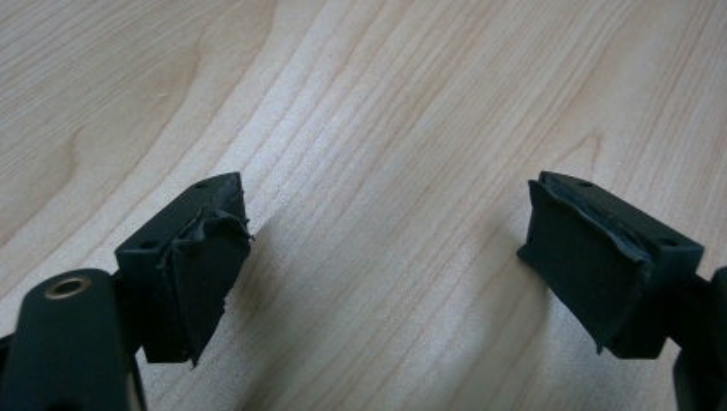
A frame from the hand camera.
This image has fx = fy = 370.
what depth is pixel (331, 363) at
88 millimeters
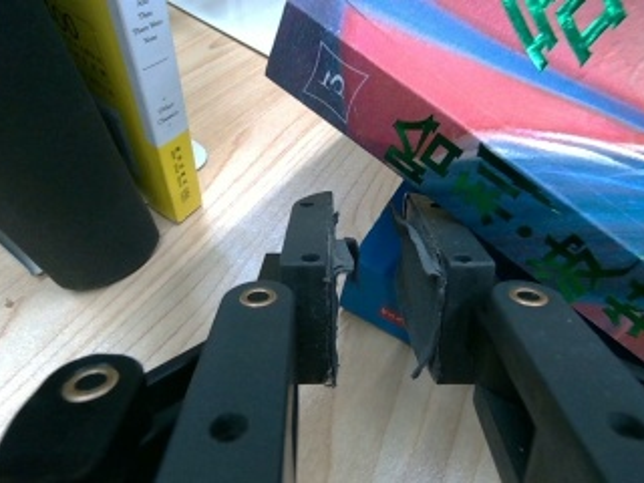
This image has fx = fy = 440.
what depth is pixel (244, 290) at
76 millimeters
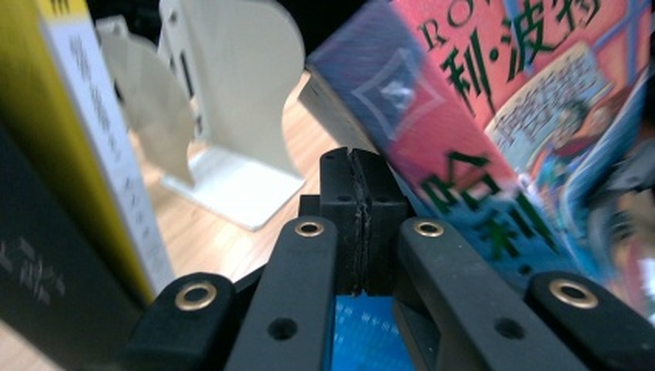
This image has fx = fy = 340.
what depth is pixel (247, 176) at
363 millimeters
